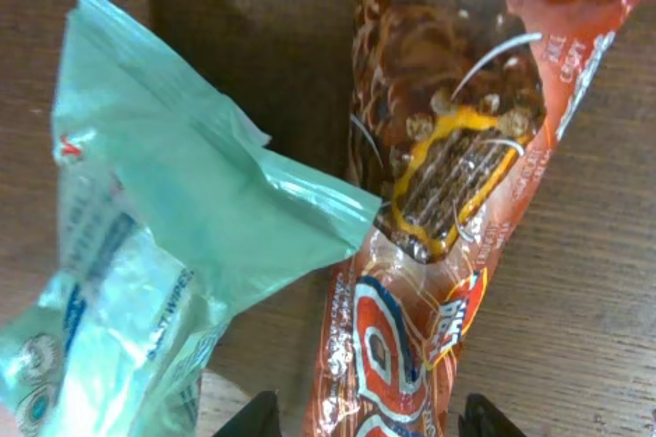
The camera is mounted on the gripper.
Scanning the image right to left, which of the red snack bar at column 476, row 67 or the green-white packet at column 200, row 218 would the arm reach last?
Answer: The green-white packet.
If the robot exchanged the positions of the green-white packet at column 200, row 218 and the red snack bar at column 476, row 67, would the green-white packet at column 200, row 218 appear on the left or right of the red snack bar at column 476, row 67?
Answer: Right.
